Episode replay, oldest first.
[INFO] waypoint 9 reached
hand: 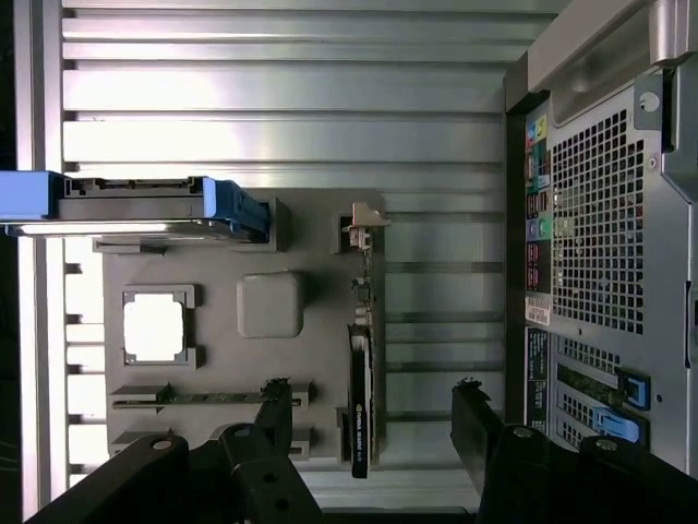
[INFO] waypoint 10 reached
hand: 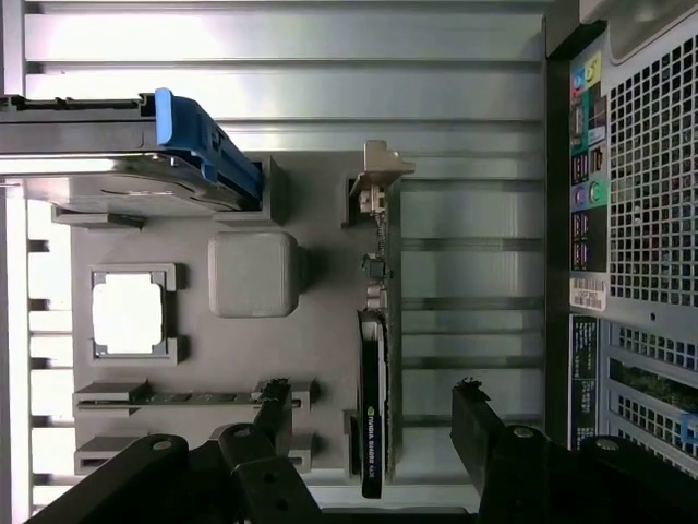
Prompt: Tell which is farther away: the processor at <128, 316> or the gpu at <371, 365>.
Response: processor

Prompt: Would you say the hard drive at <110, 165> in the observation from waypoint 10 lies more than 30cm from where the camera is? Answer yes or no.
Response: no

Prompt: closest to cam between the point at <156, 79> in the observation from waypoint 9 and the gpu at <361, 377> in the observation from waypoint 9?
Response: gpu at <361, 377> in the observation from waypoint 9

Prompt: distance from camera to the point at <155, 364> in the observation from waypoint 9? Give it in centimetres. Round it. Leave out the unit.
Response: 32

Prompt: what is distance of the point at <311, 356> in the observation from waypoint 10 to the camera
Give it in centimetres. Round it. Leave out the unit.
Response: 28

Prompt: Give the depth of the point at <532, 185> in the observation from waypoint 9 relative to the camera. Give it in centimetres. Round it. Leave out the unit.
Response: 31

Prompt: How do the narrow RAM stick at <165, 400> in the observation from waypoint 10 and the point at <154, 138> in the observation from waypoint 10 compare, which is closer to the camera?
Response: point at <154, 138> in the observation from waypoint 10

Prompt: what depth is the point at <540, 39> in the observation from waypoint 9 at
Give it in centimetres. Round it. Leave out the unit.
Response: 27

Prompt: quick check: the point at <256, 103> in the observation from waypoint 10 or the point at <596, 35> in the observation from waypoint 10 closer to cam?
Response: point at <596, 35> in the observation from waypoint 10

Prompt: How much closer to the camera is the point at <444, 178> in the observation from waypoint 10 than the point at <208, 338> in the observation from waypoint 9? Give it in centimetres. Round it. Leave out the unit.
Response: 5

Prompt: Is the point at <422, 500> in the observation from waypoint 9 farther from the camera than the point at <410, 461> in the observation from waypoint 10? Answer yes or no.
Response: yes

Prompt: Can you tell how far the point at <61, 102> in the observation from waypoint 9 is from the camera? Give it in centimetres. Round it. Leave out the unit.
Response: 34

